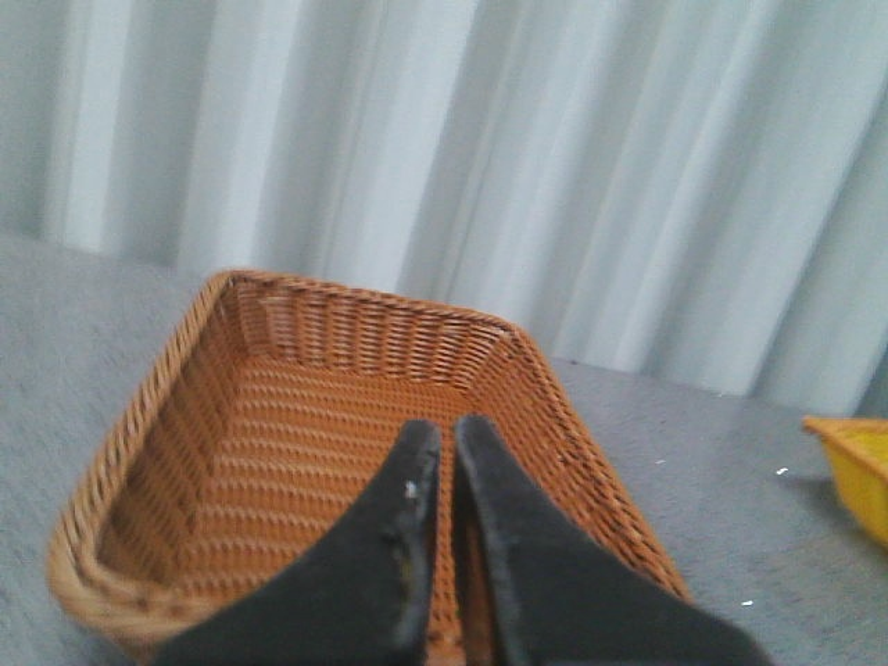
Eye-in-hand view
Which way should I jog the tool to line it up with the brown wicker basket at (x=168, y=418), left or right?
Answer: left
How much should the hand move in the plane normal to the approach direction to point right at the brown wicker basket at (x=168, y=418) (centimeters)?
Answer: 12.6 left; 9.0 down
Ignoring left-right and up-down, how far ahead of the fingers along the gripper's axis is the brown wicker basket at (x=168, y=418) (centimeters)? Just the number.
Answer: 18.6
